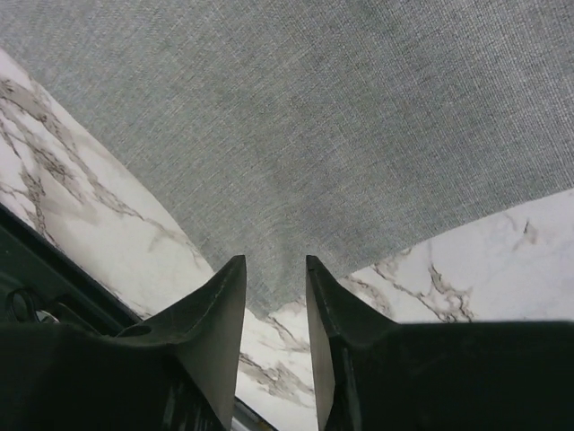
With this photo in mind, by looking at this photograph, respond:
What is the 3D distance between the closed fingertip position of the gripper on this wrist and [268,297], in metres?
0.089

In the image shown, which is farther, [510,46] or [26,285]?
[26,285]

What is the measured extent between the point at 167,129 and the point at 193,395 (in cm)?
14.6

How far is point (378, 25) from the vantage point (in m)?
0.137

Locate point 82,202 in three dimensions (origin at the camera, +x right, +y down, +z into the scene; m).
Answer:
(-0.131, -0.009, 0.221)

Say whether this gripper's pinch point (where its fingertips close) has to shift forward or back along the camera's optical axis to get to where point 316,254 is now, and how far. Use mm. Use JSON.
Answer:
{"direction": "forward", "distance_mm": 55}

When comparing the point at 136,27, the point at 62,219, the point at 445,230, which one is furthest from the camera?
the point at 62,219

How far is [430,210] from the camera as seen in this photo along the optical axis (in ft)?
0.573

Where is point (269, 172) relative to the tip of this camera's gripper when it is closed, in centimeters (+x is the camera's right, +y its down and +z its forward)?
(-0.4, -4.3, 3.3)

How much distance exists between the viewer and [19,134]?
0.664 feet

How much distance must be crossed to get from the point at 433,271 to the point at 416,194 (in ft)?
0.164

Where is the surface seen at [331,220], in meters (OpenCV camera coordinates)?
(0.022, 0.002, 0.189)

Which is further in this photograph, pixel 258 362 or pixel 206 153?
pixel 258 362

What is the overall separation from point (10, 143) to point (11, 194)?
0.134 ft

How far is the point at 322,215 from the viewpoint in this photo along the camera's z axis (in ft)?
0.619

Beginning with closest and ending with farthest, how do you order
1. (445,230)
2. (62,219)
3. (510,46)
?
(510,46)
(445,230)
(62,219)

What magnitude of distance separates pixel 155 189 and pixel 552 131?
0.644ft

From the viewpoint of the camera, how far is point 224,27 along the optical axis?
14.9 cm

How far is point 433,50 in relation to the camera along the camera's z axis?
13.8 centimetres

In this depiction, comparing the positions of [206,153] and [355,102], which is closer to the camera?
[355,102]

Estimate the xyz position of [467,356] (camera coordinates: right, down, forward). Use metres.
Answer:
(0.016, 0.013, 0.032)

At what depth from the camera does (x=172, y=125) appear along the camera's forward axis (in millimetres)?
179

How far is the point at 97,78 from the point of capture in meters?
0.173

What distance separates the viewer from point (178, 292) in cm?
24.8

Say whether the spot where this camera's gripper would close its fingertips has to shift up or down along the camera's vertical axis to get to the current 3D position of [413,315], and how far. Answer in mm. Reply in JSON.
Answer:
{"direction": "down", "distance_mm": 40}

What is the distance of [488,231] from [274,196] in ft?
0.359

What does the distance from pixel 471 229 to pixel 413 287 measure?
48 millimetres
